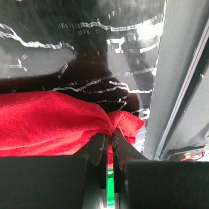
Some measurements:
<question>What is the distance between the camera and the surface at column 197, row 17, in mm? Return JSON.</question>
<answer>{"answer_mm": 99}</answer>
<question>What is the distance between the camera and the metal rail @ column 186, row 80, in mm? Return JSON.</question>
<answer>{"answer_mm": 149}</answer>
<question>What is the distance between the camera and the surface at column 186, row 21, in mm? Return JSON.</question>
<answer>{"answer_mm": 100}</answer>
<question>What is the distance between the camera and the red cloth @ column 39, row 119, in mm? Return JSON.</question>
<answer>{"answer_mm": 139}</answer>
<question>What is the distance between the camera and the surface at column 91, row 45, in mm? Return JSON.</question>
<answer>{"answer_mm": 104}</answer>
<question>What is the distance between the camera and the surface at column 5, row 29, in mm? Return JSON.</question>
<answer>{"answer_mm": 90}</answer>
